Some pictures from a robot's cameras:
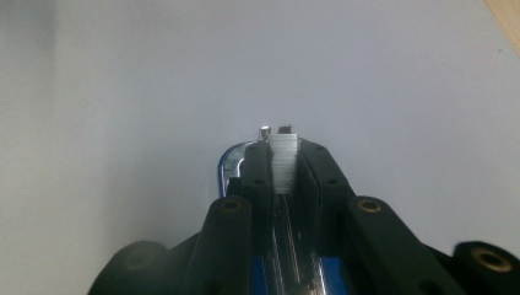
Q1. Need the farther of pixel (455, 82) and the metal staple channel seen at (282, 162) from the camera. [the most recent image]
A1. pixel (455, 82)

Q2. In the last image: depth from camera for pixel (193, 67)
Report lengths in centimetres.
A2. 17.5

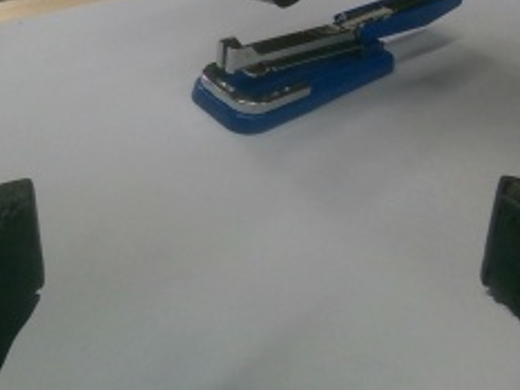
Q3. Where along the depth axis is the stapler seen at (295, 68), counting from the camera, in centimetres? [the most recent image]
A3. 27.7

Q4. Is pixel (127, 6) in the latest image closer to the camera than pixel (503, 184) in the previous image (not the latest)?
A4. no

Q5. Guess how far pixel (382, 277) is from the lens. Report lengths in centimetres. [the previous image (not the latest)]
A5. 4.8

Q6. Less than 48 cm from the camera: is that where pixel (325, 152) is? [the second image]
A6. yes

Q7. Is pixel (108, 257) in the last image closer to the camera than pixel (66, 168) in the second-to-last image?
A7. no

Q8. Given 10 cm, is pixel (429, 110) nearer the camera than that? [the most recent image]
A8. no

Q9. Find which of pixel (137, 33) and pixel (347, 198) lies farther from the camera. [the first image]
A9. pixel (137, 33)

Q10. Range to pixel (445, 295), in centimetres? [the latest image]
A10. 19.8

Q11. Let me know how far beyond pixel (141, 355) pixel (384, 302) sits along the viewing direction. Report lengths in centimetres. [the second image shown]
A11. 2.8

